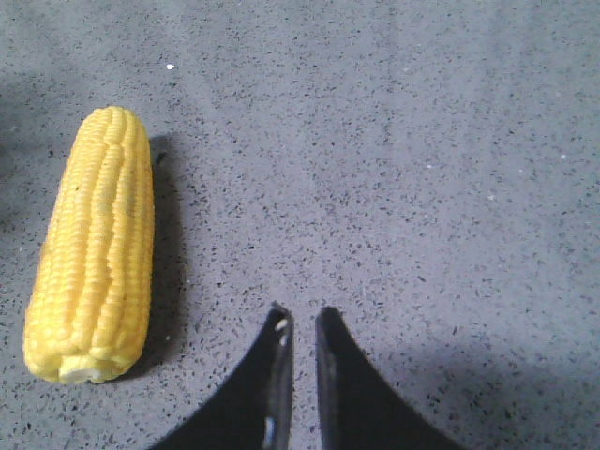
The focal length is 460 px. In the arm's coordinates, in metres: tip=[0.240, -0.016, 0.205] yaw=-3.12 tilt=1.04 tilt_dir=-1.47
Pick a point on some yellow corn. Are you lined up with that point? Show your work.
Yellow corn: pixel (88, 311)
Spot straight below the gripper: (337, 432)
Gap right in the image ≈ -0.093 m
Gap up in the image ≈ 0.039 m
Image right, in the arm's axes = (cos(yaw), sin(yaw)) = (cos(-3.12), sin(-3.12)) = (-1.000, -0.022)
Image up, in the arm's axes = (-sin(yaw), cos(yaw)) = (0.022, -1.000)
Move = gap right × image right + gap up × image up = -0.093 × (-1.000, -0.022) + 0.039 × (0.022, -1.000) = (0.094, -0.037) m
New position = tip + move = (0.240, -0.016) + (0.094, -0.037) = (0.334, -0.053) m
Length of the move = √(0.094² + (-0.037)²) = 0.101 m
Lined up (within 0.02 m)? 0.101 ≥ 0.02, so no
